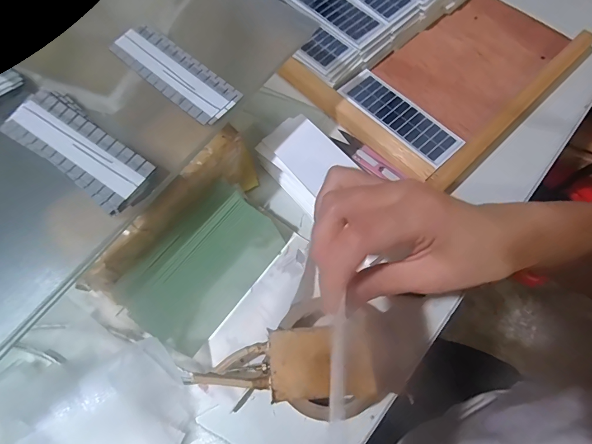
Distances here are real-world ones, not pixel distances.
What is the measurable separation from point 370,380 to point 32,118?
0.323m

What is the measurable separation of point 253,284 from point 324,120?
0.681ft

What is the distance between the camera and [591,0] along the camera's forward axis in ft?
1.787

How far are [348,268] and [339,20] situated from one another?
1.194 feet

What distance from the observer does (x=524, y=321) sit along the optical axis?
103.9 cm

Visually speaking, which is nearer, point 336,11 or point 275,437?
point 275,437

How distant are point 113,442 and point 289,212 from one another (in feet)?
0.805

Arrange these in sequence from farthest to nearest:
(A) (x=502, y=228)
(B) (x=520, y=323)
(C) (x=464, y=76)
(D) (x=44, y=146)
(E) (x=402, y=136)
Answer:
(B) (x=520, y=323), (C) (x=464, y=76), (E) (x=402, y=136), (D) (x=44, y=146), (A) (x=502, y=228)

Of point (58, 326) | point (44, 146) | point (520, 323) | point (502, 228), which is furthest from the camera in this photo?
point (520, 323)

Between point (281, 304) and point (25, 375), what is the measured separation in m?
0.219

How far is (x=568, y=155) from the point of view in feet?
2.275

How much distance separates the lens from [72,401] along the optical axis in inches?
10.89

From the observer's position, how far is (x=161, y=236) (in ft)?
1.022

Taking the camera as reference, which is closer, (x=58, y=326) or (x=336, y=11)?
(x=58, y=326)

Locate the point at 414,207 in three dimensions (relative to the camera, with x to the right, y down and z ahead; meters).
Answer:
(0.063, -0.008, 0.190)

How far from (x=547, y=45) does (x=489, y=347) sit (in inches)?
33.31

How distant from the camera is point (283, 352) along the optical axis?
272 millimetres

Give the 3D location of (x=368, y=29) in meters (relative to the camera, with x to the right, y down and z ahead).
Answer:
(0.085, -0.226, 0.421)

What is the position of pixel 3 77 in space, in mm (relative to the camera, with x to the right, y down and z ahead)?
(-236, -117, 289)

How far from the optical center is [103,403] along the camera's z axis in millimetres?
278

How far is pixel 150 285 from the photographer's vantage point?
12.43 inches

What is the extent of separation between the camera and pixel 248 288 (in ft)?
1.129

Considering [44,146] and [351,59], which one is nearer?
[44,146]
